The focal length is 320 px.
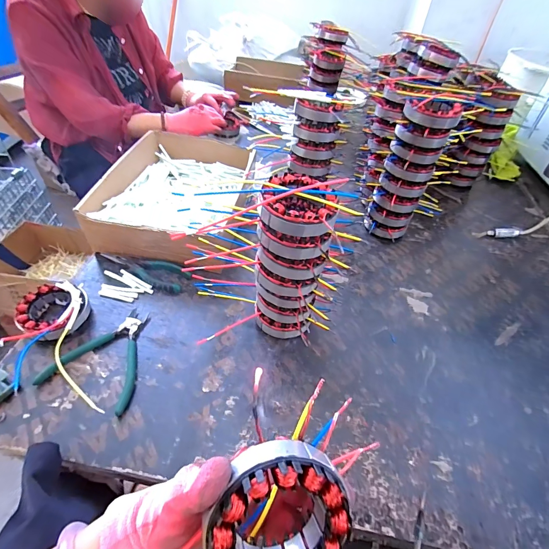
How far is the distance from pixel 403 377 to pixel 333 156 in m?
0.407

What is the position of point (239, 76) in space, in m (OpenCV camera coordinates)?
(-0.117, -0.672, 1.095)

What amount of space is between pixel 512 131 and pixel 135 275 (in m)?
1.079

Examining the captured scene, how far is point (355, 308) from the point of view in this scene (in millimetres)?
534

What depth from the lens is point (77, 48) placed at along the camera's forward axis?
2.479ft

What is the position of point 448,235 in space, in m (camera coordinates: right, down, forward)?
(0.376, -0.084, 0.696)

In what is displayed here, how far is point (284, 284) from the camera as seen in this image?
394 millimetres

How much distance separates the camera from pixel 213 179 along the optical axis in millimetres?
714

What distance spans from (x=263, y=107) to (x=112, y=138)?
1.661 ft

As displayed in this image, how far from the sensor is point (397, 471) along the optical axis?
0.372 m

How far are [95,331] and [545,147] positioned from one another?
3.574 feet

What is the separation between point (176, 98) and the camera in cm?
103.8

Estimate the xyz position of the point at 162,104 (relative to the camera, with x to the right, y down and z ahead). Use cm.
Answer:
(-35.7, -54.3, 103.0)

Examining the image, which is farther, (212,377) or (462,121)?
(462,121)

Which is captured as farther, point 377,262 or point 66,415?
point 377,262

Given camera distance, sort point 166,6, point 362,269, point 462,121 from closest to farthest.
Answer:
point 362,269 → point 462,121 → point 166,6

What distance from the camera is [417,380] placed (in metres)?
0.453

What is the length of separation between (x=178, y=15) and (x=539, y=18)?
1.555 meters

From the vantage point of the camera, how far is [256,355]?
1.503ft

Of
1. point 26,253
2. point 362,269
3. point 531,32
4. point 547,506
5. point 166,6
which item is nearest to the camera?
point 547,506

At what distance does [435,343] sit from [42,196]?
1.345 meters

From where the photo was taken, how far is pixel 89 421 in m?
0.378

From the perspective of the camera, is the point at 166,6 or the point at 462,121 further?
the point at 166,6
